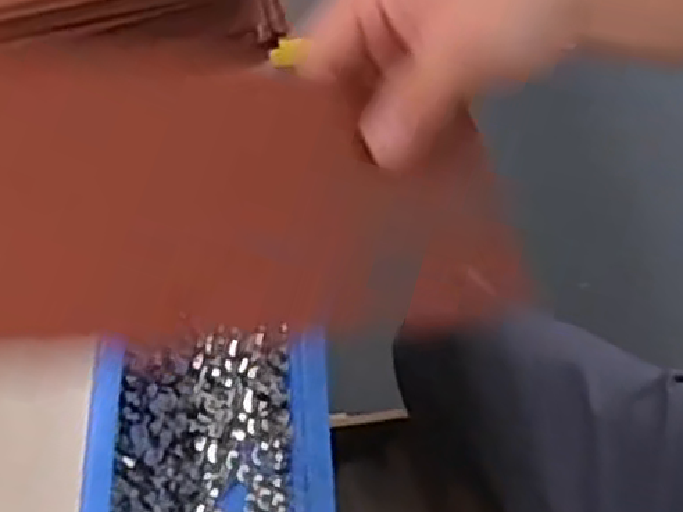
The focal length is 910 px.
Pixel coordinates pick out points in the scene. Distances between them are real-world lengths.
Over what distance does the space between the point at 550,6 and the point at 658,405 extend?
1.202 ft

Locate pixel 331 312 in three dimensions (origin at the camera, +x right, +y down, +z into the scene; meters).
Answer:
(-0.003, 0.021, 0.359)

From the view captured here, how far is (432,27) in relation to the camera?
380mm

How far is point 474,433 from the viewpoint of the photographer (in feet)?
2.208

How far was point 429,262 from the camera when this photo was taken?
37.2 cm

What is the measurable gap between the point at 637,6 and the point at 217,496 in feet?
1.013

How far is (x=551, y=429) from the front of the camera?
0.665 m

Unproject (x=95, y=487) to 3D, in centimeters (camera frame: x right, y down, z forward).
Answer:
(-10.2, 9.6, 41.0)

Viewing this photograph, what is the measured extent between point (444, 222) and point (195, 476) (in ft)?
0.598

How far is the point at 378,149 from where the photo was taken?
0.366m

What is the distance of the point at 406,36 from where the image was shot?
1.244 ft

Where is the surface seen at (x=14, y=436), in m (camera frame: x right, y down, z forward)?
(-0.146, 0.080, 0.441)

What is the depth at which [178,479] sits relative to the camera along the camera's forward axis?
1.499 ft

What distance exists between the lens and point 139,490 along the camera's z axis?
45.4cm

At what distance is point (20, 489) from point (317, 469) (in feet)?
0.427

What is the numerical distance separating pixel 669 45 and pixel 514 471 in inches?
14.05

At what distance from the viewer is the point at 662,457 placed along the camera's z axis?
0.651 m
